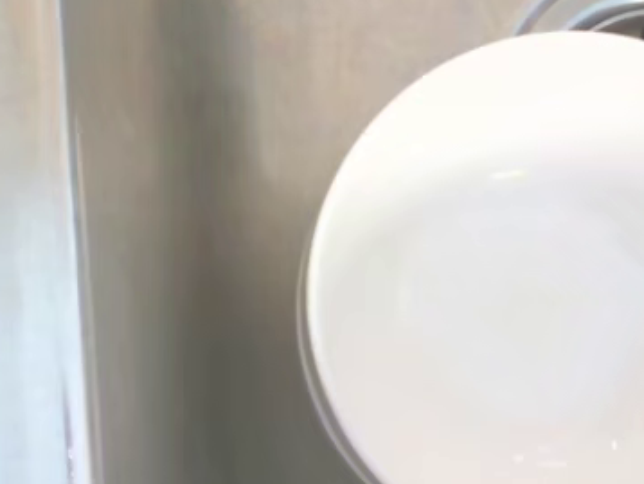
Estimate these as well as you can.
Prompt: At what distance from the camera does pixel (65, 376) appear? Roughly is fine.
Response: 0.23 m

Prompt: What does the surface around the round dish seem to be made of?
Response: It looks like brushed metal, probably stainless steel.

Prompt: Which would the camera see as farther away: pixel (261, 175) or pixel (20, 450)?
Response: pixel (261, 175)

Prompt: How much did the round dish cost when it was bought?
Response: I can't tell its price from a photo.

Prompt: Looking at this photo, is pixel (574, 290) or pixel (331, 74) farther from where the picture was taken?
Response: pixel (331, 74)

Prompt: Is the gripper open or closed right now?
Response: I can't tell, because no gripper fingers are visible in the photo.

Prompt: From where the camera sits, does pixel (232, 105) lie nearer than the white bowl at (574, 303)? Return a boolean.
Response: false

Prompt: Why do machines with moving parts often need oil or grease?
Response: Lubrication reduces friction between the parts, which cuts down on wear and heat.

